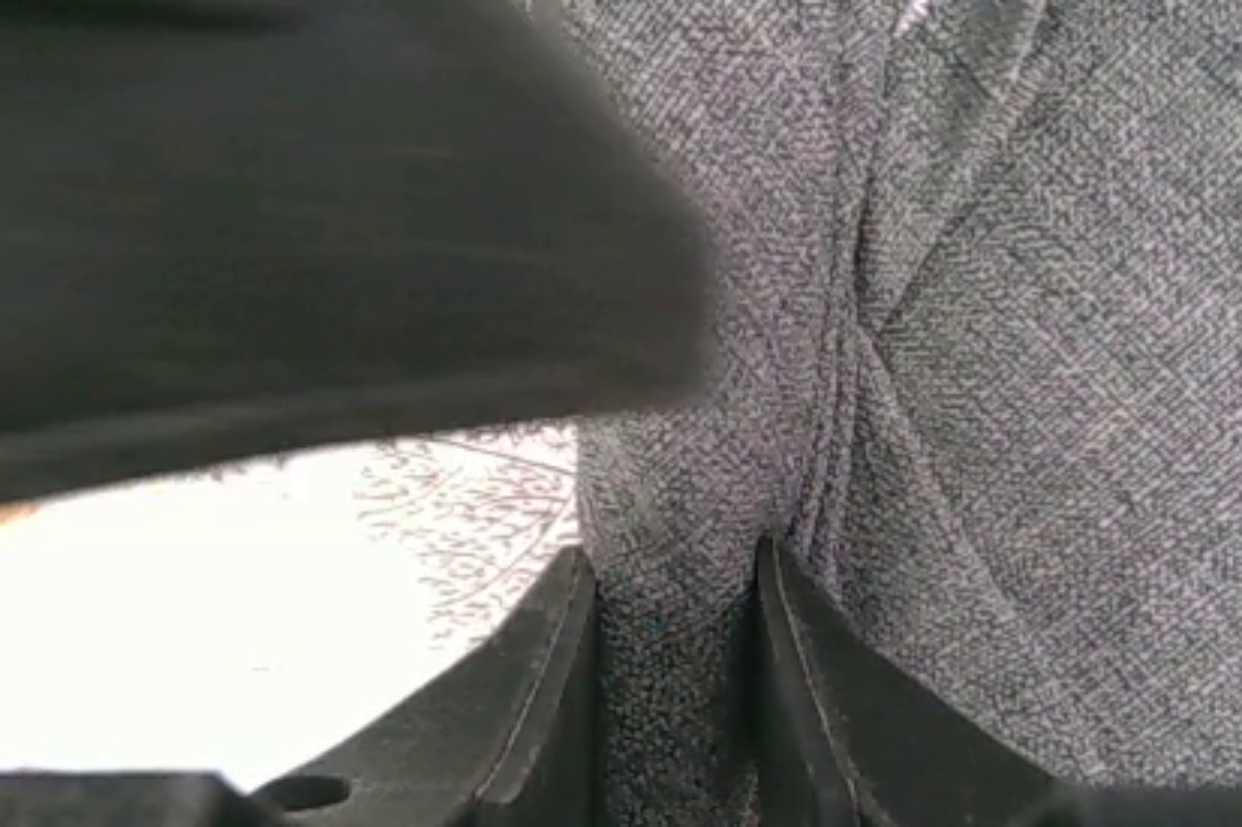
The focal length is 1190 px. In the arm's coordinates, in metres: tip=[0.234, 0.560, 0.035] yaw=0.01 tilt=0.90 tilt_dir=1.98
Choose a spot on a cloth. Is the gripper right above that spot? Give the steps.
Cloth: pixel (1135, 67)
Where the gripper would land: (720, 556)
Offset right in the image ≈ 0.052 m
Offset up in the image ≈ 0.058 m
Image right, in the arm's axes = (cos(yaw), sin(yaw)) = (cos(0.01), sin(0.01)) = (1.000, 0.010)
Image up, in the arm's axes = (-sin(yaw), cos(yaw)) = (-0.010, 1.000)
Move = offset right · image right + offset up · image up = 0.052 · (1.000, 0.010) + 0.058 · (-0.010, 1.000) = (0.051, 0.059) m
Goal = tip + move = (0.234, 0.560) + (0.051, 0.059) = (0.285, 0.619) m
Distance to move = √(0.051² + 0.059²) = 0.078 m
Lined up (within 0.02 m)? 0.078 ≥ 0.02, so no
